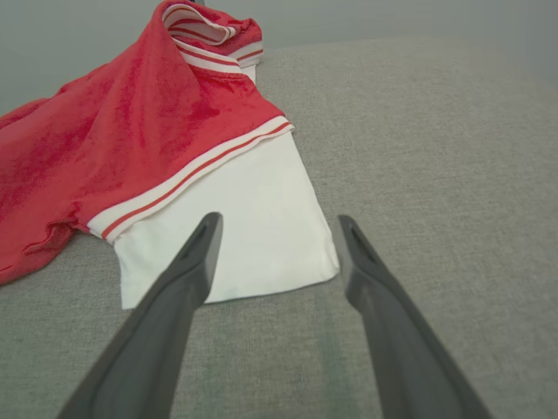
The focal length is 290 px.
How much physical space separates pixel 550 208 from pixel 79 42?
0.80 m

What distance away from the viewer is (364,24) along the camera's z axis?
569 mm

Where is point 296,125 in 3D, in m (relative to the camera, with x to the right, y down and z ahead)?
(0.014, -0.069, 0.234)

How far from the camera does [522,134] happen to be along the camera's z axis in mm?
215

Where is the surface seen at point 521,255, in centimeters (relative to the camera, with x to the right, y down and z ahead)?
(13.9, 2.6, 15.8)

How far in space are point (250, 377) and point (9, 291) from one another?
154 millimetres

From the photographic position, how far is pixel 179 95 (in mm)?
224

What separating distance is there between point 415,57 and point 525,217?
21.4 centimetres

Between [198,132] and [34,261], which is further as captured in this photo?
[198,132]

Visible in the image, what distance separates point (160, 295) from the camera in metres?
0.07

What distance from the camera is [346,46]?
0.34m

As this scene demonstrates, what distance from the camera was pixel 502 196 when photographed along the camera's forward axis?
0.594 ft

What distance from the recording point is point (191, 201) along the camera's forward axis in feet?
0.62

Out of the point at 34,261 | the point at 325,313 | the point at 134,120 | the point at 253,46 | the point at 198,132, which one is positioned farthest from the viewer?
the point at 253,46

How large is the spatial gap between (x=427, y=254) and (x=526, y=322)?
0.06 m

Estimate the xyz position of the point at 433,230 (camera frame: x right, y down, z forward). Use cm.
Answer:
(9.4, 1.2, 17.0)

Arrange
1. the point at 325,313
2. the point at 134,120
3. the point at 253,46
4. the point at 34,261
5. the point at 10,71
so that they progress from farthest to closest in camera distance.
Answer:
the point at 10,71 → the point at 253,46 → the point at 134,120 → the point at 34,261 → the point at 325,313

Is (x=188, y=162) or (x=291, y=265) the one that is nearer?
(x=291, y=265)

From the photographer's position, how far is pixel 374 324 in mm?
73

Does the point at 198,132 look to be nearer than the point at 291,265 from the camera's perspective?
No

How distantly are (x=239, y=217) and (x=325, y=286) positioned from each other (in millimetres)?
67

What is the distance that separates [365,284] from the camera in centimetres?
8.0

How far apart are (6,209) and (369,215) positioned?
0.809 ft
